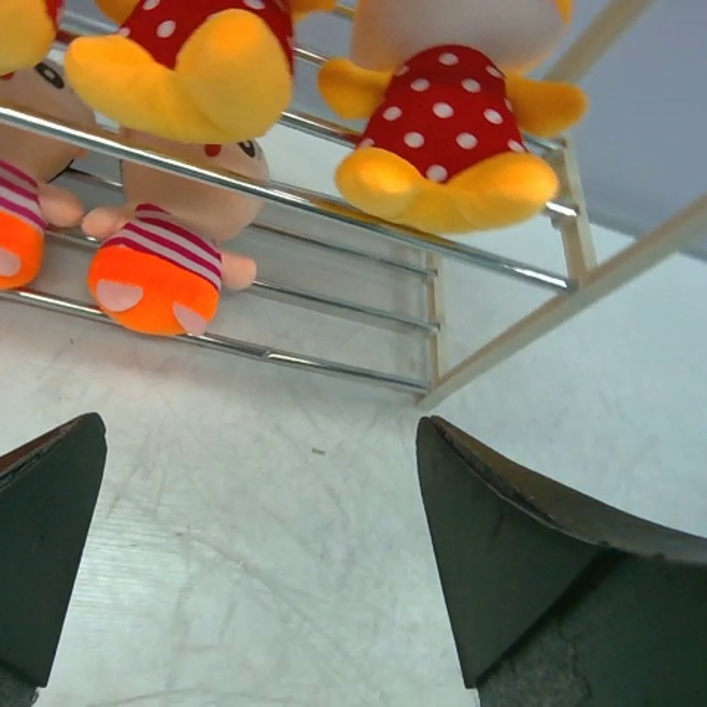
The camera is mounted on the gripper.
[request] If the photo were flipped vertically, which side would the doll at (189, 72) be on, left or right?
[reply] left
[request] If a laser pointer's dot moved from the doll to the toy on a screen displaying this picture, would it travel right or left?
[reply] right
